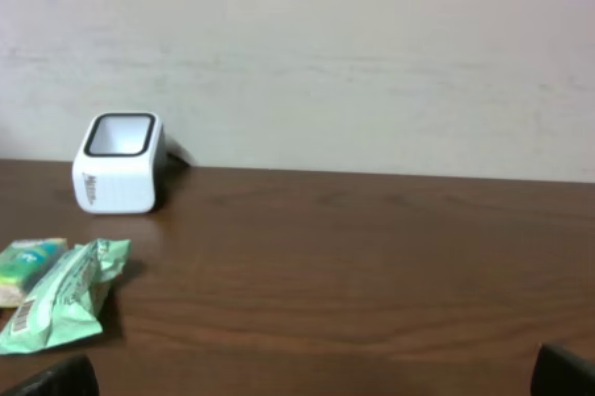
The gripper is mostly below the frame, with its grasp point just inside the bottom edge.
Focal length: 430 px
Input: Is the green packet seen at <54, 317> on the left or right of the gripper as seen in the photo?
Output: left
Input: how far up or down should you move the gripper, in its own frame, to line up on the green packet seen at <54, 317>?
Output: down by 10.6 centimeters
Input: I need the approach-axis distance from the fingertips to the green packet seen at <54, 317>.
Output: 17.4 centimeters
